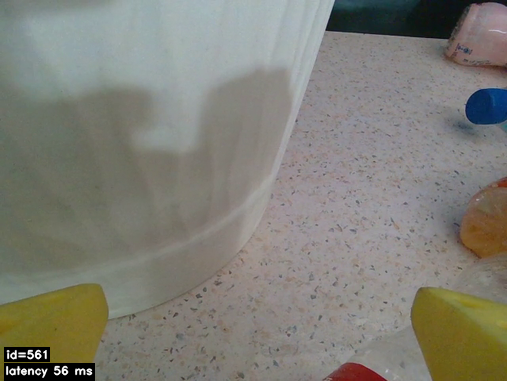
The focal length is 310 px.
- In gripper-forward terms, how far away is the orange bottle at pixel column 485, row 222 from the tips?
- 0.089 m
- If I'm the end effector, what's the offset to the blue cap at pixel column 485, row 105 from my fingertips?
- 0.192 m right, 0.019 m up, 0.200 m forward
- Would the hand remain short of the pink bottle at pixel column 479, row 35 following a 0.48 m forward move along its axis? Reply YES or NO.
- NO
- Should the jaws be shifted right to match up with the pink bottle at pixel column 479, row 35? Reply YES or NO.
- YES
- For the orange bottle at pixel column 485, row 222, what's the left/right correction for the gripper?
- 0.136 m right
